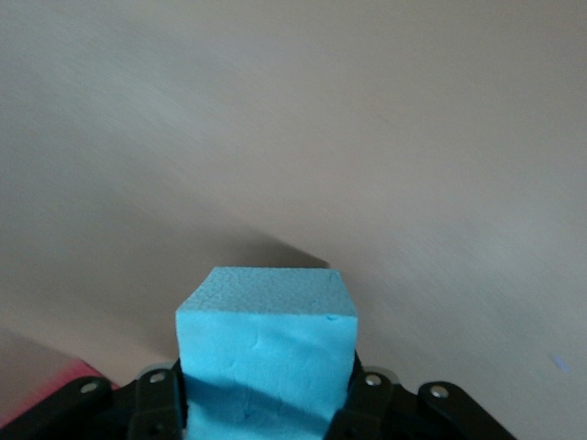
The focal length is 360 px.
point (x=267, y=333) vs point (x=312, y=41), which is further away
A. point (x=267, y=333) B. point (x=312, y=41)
B

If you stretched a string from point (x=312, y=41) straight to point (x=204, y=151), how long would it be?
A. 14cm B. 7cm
B

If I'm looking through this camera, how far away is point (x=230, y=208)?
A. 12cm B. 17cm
B

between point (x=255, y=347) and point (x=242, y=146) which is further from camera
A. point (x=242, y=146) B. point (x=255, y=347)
A

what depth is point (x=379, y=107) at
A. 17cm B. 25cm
A

